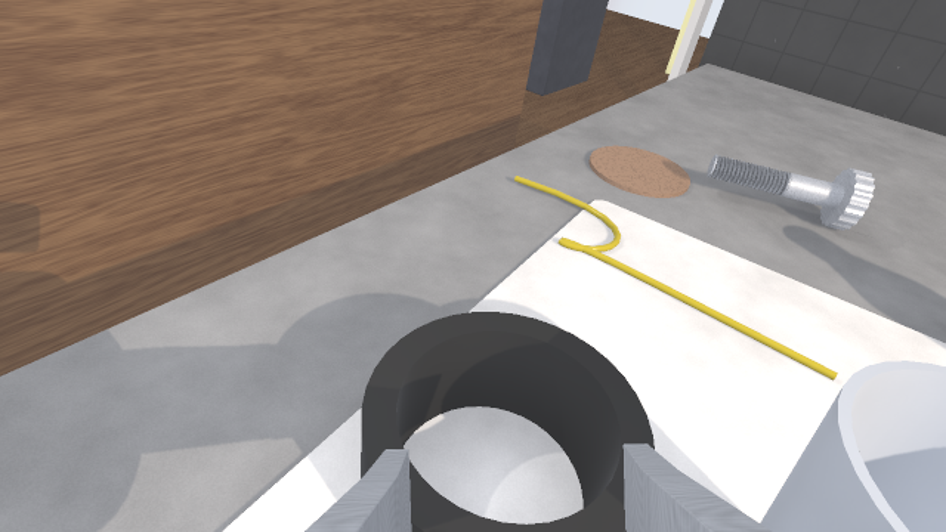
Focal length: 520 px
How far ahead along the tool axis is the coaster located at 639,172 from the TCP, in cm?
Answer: Depth-wise, along the approach, the coaster located at 639,172 lies in front of the fingers by 32.2 centimetres.
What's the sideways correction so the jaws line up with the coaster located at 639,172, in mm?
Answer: Seen from the wrist camera, the coaster located at 639,172 is offset from the fingertips by 126 millimetres to the right.
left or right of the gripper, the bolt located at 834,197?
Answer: For alignment with the bolt located at 834,197, the direction of travel is right.
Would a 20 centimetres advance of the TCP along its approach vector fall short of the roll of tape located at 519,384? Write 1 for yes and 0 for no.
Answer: 0
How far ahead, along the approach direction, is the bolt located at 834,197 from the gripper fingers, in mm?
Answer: The approach-axis offset between the TCP and the bolt located at 834,197 is 282 millimetres.
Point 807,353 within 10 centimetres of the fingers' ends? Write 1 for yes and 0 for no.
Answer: 0
